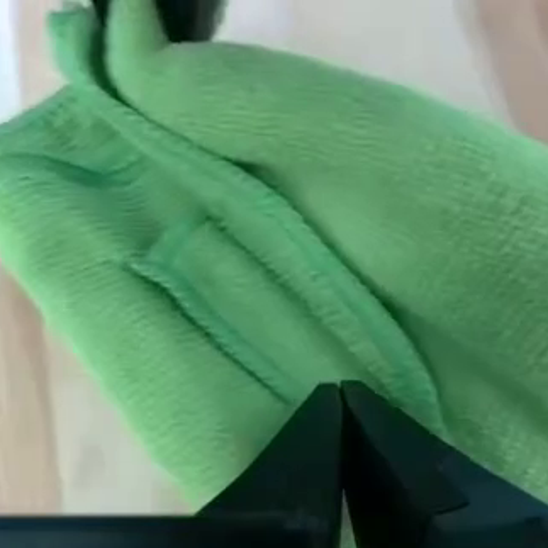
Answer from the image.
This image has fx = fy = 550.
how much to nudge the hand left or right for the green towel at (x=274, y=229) Left by 1.3 centimetres
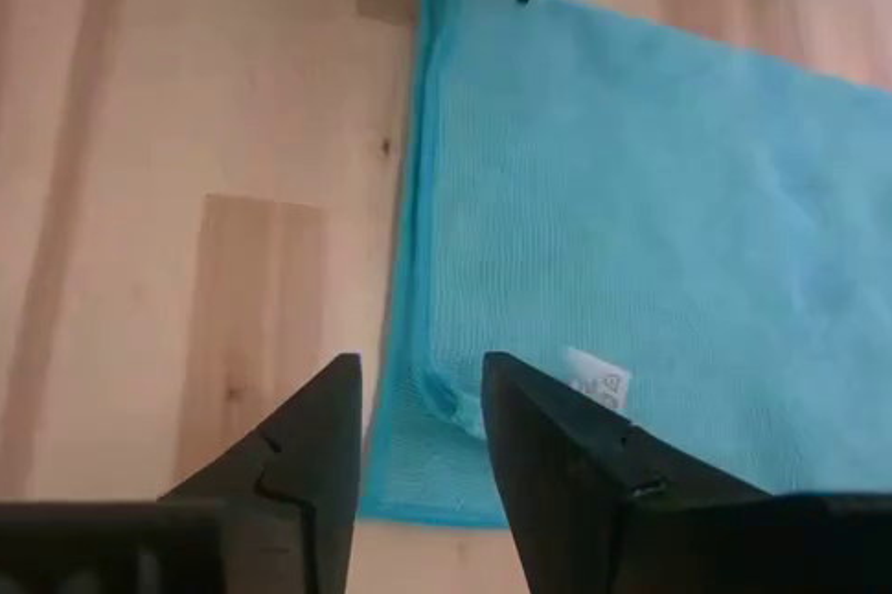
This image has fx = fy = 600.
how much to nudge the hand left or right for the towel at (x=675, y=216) Right by 10.7 centimetres
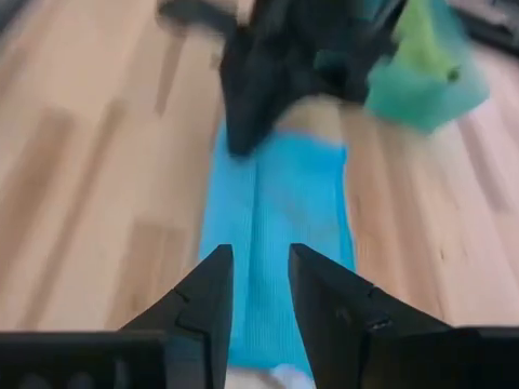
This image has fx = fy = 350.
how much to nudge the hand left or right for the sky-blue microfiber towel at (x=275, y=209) Right by 2.7 centimetres
